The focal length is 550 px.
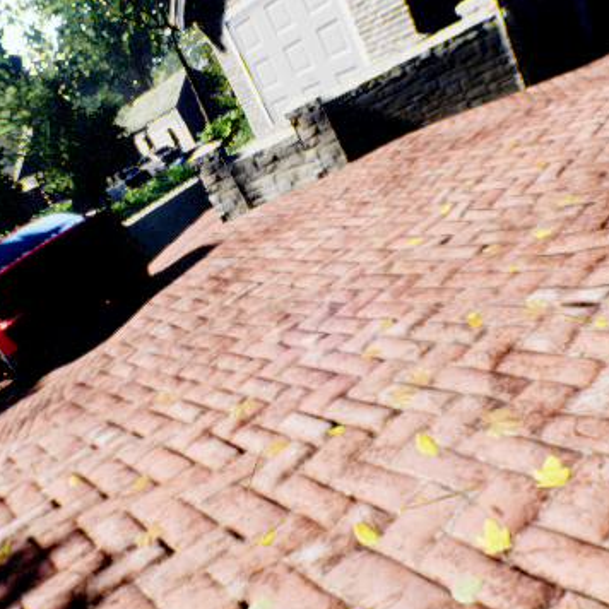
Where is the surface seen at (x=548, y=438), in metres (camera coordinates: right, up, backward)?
(0.79, -0.44, -1.97)

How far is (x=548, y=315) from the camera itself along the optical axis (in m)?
2.52

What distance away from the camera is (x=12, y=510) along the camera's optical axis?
307 centimetres

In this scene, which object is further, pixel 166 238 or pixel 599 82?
pixel 166 238

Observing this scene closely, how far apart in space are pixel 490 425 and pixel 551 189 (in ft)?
6.80

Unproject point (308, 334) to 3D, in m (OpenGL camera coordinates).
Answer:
(0.01, -0.17, -3.32)

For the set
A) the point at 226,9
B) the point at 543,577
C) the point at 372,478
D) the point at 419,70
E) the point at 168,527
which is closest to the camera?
the point at 543,577

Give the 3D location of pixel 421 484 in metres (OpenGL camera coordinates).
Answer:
(0.39, -0.62, -2.02)

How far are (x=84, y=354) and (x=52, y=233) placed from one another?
5.16 ft

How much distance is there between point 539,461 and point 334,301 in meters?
1.81

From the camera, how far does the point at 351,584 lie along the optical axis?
1803mm

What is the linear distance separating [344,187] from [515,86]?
238 cm

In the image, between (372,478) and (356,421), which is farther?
(356,421)

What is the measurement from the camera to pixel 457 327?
8.95ft

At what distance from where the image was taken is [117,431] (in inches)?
131

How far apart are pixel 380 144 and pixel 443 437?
16.1 ft

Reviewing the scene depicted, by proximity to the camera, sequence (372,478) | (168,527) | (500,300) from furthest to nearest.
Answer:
(500,300), (168,527), (372,478)

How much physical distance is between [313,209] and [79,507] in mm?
3653

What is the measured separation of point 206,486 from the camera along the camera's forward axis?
99.0 inches

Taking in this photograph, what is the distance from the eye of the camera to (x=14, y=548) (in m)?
2.73

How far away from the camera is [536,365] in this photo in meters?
2.29

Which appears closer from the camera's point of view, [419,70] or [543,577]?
[543,577]

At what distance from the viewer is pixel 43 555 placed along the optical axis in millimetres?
2588
